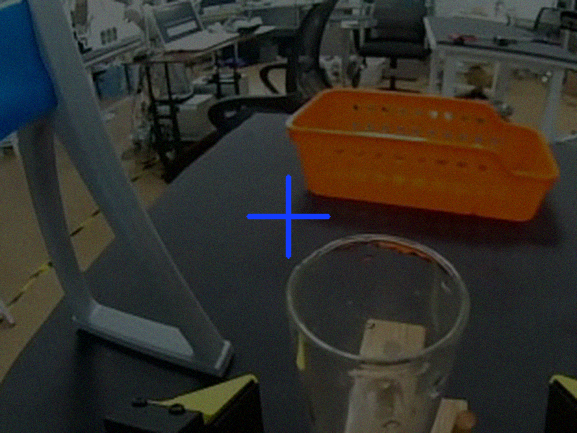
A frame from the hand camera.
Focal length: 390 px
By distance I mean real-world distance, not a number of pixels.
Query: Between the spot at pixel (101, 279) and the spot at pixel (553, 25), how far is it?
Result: The 3D distance between the spot at pixel (553, 25) and the spot at pixel (101, 279) comes to 4.91 m.
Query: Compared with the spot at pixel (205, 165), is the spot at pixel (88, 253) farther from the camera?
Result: yep
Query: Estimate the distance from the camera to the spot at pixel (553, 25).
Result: Relative to the camera, the spot at pixel (553, 25) sits at a depth of 3.39 m.
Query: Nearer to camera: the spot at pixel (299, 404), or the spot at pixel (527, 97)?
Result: Of the spot at pixel (299, 404) and the spot at pixel (527, 97), the camera is closer to the spot at pixel (299, 404).
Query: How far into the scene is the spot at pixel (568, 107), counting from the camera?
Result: The spot at pixel (568, 107) sits 2.99 m from the camera.
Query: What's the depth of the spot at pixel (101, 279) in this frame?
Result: Relative to the camera, the spot at pixel (101, 279) sits at a depth of 0.38 m.
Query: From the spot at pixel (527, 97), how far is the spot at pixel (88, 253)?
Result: distance from the spot at pixel (527, 97) to the spot at pixel (88, 253) is roughly 3.72 m
